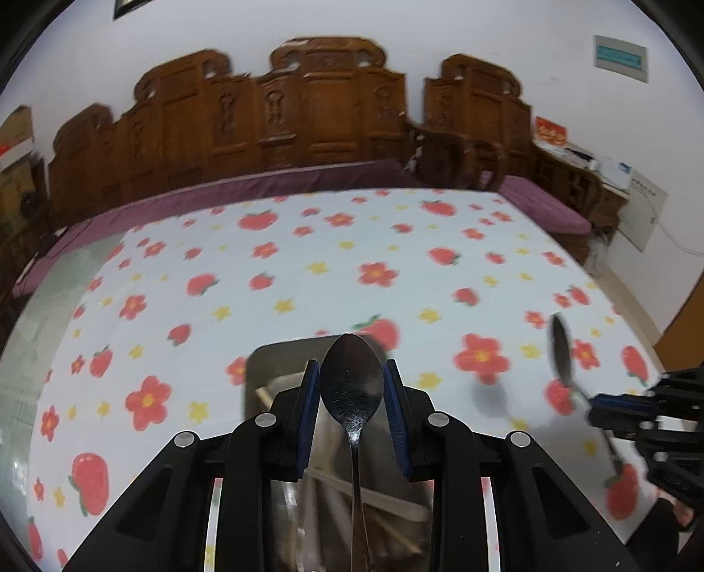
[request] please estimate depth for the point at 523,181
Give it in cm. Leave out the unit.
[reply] 118.4
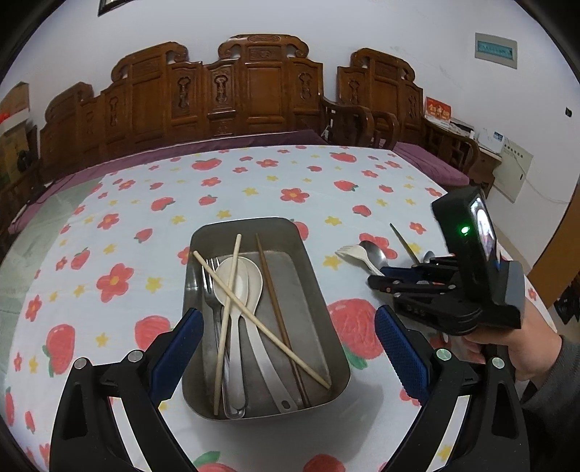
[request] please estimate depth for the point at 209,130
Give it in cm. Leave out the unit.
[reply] 108.8
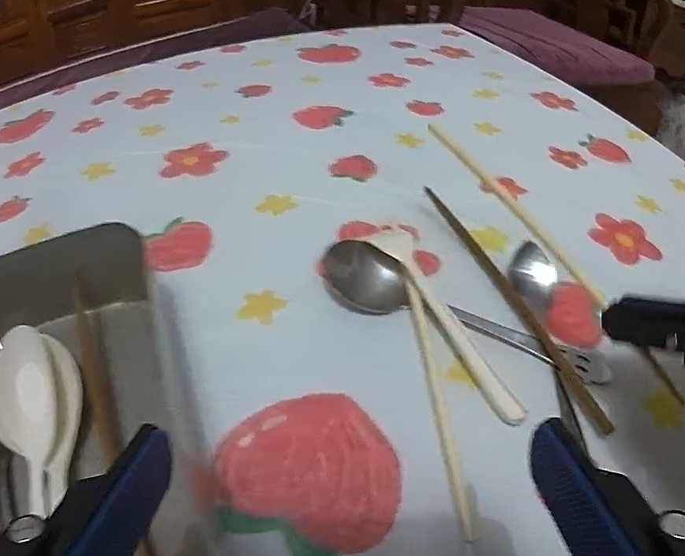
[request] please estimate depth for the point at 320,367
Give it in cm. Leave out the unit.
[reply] 23.1
